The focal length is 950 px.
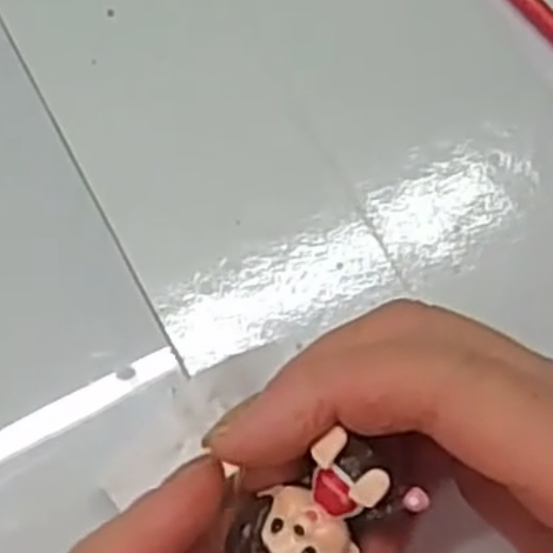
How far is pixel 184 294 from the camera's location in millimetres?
255

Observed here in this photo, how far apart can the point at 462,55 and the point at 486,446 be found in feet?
0.457

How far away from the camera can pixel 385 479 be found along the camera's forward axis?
18.0 centimetres

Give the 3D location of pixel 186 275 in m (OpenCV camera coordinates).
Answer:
(-0.024, 0.000, 0.257)

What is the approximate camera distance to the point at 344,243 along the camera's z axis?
26.1 cm

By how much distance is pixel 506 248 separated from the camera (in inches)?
10.35

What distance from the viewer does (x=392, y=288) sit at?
0.849ft

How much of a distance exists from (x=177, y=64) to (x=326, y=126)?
0.047 metres

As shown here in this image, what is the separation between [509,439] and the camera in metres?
0.177

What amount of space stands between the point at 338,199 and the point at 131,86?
0.068 metres

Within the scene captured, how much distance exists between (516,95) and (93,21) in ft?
0.409

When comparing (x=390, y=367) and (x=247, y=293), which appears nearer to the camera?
(x=390, y=367)

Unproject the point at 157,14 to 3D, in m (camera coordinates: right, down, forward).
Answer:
(-0.035, -0.077, 0.276)

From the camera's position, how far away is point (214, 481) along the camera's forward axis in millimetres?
187

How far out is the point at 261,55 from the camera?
0.275 metres

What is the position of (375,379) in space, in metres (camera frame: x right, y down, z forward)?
(0.018, 0.019, 0.178)

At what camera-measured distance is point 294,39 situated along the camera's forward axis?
0.906 ft

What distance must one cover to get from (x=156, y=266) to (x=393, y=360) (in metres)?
0.096

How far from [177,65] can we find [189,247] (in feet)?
0.181

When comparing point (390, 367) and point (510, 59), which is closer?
point (390, 367)
